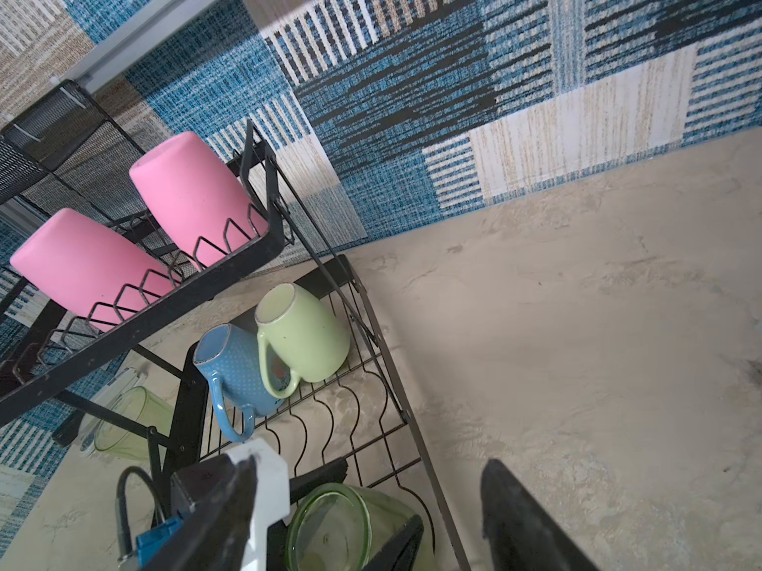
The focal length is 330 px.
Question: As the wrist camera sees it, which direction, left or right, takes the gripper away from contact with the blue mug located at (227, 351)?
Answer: right

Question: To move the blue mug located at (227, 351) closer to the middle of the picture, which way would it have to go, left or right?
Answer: right

